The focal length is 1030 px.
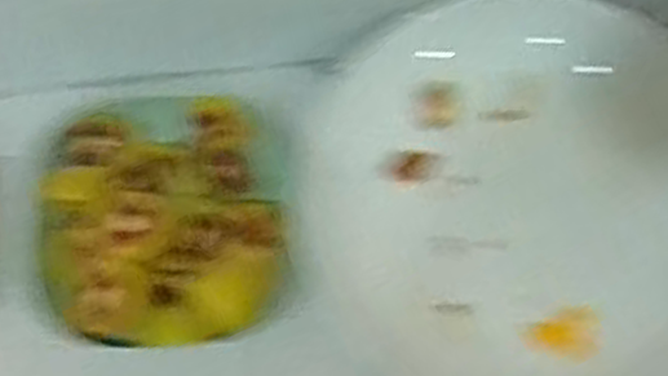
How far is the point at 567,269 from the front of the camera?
537 millimetres

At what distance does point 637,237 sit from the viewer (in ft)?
1.796

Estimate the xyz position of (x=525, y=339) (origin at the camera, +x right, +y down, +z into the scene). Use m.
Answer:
(0.093, 0.074, 0.528)

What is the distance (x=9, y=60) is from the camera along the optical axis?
1.923 feet

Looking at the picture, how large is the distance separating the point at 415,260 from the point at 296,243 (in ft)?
0.205

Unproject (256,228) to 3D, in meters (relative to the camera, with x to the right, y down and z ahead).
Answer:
(-0.040, 0.021, 0.531)

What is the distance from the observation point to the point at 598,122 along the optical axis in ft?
1.817

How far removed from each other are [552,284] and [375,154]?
0.110 m

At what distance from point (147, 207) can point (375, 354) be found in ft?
0.442

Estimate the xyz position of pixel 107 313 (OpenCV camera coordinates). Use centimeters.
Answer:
(-11.1, 6.2, 50.2)

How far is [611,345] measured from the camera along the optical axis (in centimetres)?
52.6

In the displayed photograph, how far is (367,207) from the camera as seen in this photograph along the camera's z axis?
0.552 m

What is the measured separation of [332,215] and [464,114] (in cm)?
9.0

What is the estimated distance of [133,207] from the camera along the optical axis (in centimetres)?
51.4

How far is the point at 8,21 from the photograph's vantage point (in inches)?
22.69

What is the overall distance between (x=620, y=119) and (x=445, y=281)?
12.2 cm

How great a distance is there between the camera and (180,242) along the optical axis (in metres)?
0.514

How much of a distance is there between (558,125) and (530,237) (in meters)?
0.060
